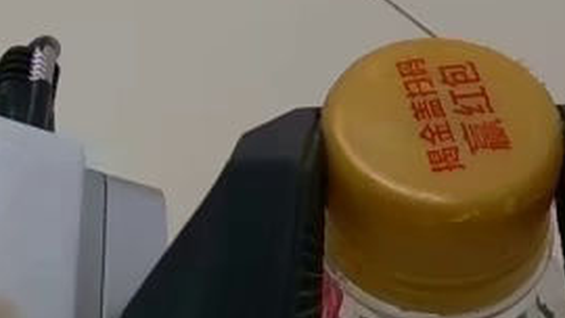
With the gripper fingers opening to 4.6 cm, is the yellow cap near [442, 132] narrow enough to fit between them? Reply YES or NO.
YES.
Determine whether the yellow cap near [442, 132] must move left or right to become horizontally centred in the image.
Left.
